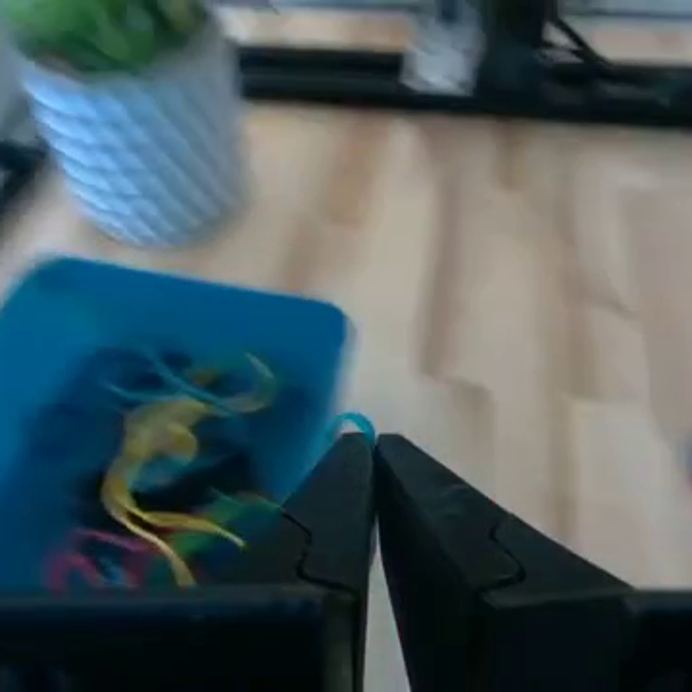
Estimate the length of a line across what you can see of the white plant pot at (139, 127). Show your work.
Real size: about 12.2 cm
Opposite edges: (58, 163), (240, 122)
Size in pixels = sqrt((240 - 58)^2 + (163 - 122)^2) = 187 px
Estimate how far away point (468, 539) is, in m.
0.068
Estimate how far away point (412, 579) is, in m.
0.080
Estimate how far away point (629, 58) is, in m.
0.544
